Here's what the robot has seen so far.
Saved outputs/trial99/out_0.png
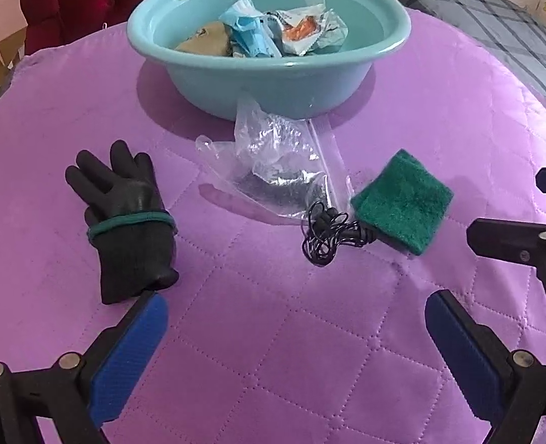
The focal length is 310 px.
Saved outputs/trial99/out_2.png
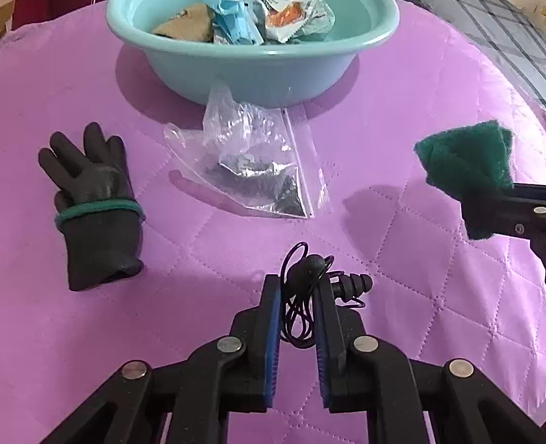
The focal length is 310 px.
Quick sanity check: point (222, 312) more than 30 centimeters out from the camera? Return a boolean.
False
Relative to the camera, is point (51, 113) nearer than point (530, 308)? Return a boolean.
False
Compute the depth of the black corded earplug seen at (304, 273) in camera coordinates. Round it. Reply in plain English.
The black corded earplug seen at (304, 273) sits 12 centimeters from the camera.
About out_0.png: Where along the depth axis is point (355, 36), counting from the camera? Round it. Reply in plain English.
Point (355, 36) sits 31 centimeters from the camera.
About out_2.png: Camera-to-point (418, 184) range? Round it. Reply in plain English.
The distance between the lens and point (418, 184) is 24 centimeters.
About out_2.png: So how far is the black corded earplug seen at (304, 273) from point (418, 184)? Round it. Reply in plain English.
The black corded earplug seen at (304, 273) and point (418, 184) sit about 18 centimeters from each other.
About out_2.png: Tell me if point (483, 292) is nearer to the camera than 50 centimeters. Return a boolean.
True
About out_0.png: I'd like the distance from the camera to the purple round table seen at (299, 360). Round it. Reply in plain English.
Along the camera's viewing axis, the purple round table seen at (299, 360) is 18 centimeters out.
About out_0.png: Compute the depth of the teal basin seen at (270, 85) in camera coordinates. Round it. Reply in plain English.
From where the picture was taken, the teal basin seen at (270, 85) is about 20 centimeters away.
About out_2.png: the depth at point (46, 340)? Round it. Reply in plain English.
Point (46, 340) is at a depth of 17 centimeters.
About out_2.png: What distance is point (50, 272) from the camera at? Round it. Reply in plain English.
Point (50, 272) sits 19 centimeters from the camera.
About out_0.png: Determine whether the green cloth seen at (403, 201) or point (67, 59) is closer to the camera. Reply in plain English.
Comparing the green cloth seen at (403, 201) with point (67, 59), the nearer to the camera is the green cloth seen at (403, 201).
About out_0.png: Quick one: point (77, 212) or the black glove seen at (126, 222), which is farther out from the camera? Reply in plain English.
Depth comparison of the black glove seen at (126, 222) and point (77, 212): the farther is point (77, 212).
